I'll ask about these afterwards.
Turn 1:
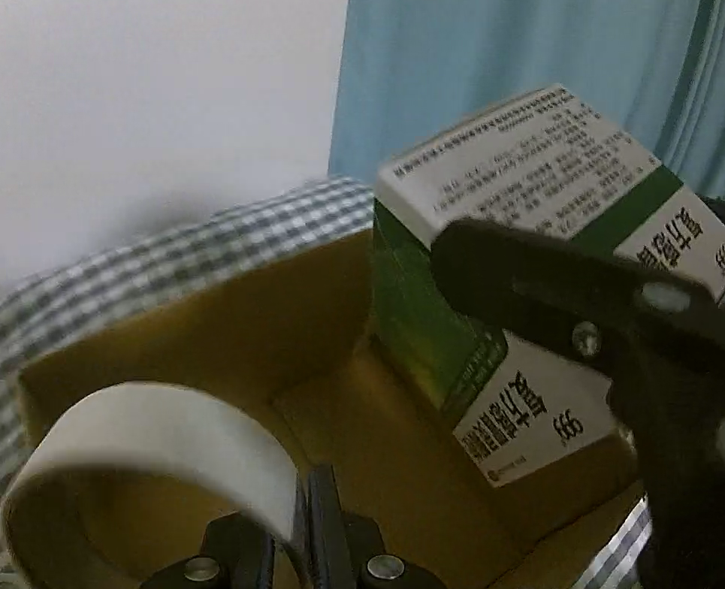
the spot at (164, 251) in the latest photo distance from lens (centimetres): 31.0
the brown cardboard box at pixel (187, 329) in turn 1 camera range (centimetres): 19.6
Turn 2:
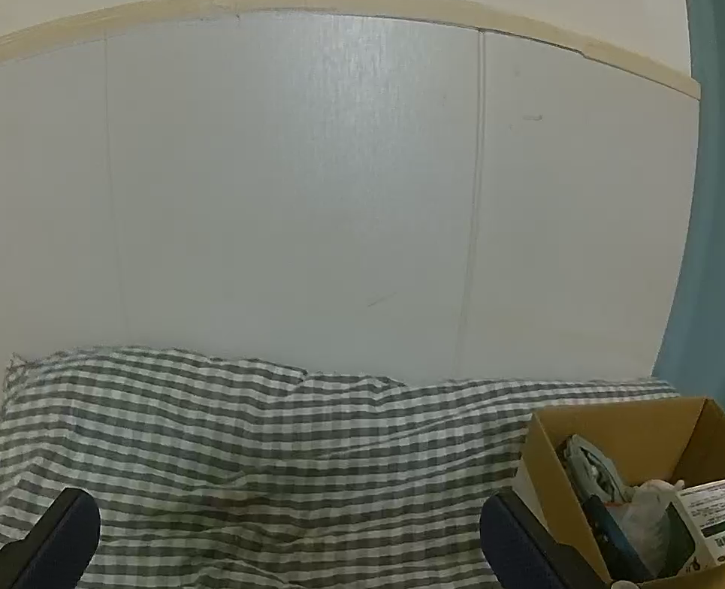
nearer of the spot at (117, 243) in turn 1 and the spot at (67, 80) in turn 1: spot at (67, 80) in turn 1
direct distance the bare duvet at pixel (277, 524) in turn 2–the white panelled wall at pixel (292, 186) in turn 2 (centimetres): 31.9
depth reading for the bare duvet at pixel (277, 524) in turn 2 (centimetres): 36.4
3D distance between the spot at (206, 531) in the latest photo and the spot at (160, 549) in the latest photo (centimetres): 4.3
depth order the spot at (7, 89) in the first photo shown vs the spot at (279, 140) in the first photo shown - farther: spot at (279, 140) in the first photo shown
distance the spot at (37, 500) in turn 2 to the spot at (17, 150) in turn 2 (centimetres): 37.4
